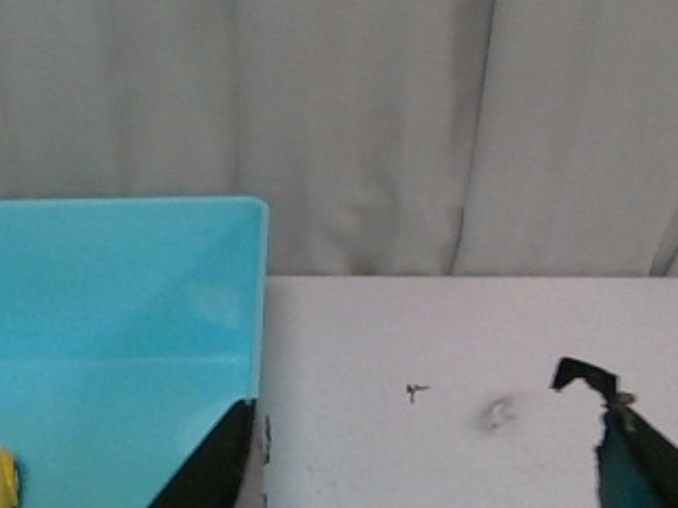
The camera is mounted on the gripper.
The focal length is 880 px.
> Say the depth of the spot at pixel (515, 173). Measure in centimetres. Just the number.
51.8
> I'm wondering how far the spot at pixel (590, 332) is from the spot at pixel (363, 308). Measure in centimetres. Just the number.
13.9
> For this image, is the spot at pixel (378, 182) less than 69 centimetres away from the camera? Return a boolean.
True
